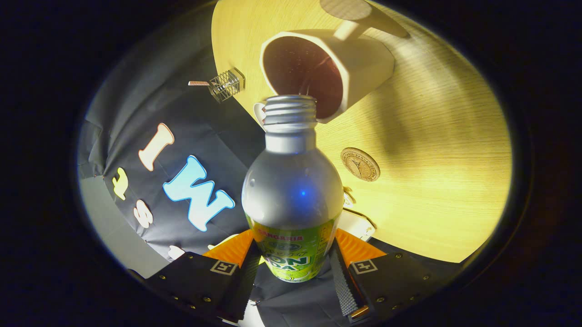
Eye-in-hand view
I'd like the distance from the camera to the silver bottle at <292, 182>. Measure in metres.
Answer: 0.075 m
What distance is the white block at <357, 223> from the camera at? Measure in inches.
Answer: 17.2 in
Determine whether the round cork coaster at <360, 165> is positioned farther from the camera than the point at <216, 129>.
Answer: no
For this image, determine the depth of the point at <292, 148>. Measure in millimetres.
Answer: 79 mm
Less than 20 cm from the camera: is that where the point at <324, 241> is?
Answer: yes
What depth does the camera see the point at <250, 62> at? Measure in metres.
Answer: 0.262 m
